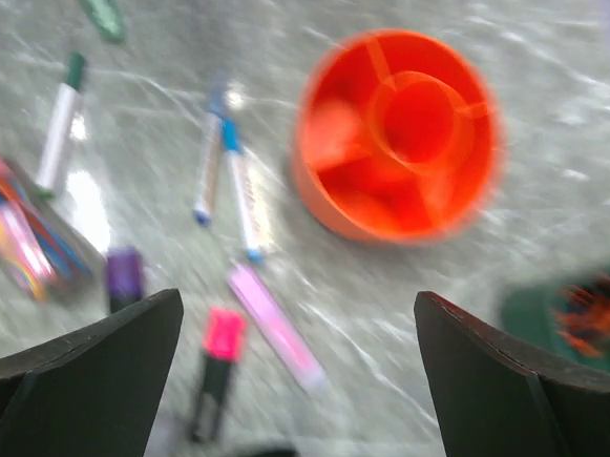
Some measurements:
If something is placed just right of the pink-capped marker @ (245, 283) in the picture, is it on the side of the pink-capped marker @ (245, 283) that faces the purple-capped marker @ (124, 261)? no
Suppose the robot is aiming for the purple-capped marker @ (124, 261) but is positioned above the pink-capped marker @ (245, 283) by mistake. To fix this, should it move left or right? left
Scanning sideways across the image, starting from which edge, left or right, would the orange organiser @ (429, 127) turn up sooner? right
